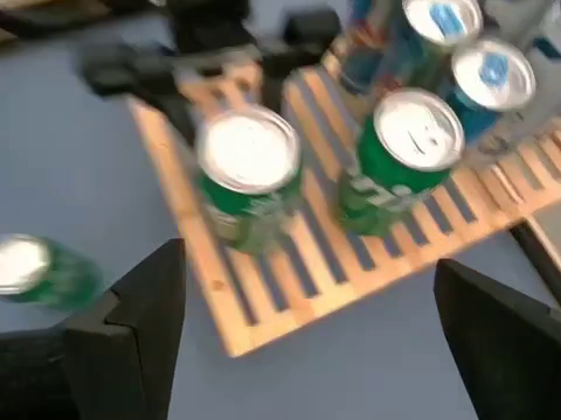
1. What's the depth to the point at (231, 216)? A rough figure will do. Tell me briefly.
245 mm from the camera.
2. Distance of the point at (109, 81) from the lens? A rough figure will do. Answer in a sentence.
It's about 250 mm away.
3. Which is nearer to the camera, would you say: the point at (471, 99) or the point at (119, 209)? Answer in a sentence.
Pretty sure it's the point at (471, 99).
4. So how far away from us is the point at (101, 252) in this picture? A rough figure will do. Tell me briefly.
Approximately 465 mm.
5. How far does the point at (106, 279) lie from the point of view of this shot? A rough figure will do. Answer in a sentence.
I'd estimate 454 mm.
6. Compute the norm of the vector from the point at (231, 216) to the point at (471, 99). A rough figure will do. Answer in a sentence.
The distance is about 164 mm.
